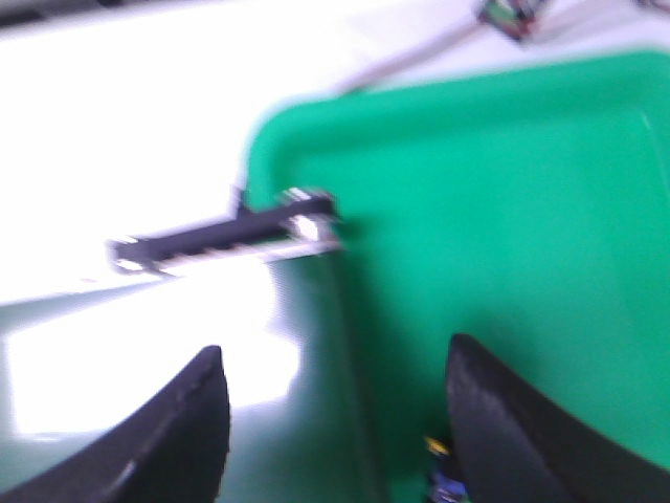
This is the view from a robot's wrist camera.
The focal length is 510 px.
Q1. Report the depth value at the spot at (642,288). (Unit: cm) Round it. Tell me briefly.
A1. Roughly 28 cm from the viewpoint.

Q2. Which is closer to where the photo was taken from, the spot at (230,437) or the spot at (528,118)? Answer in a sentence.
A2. The spot at (230,437) is in front.

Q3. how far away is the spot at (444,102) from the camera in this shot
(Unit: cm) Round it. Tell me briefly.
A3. About 28 cm.

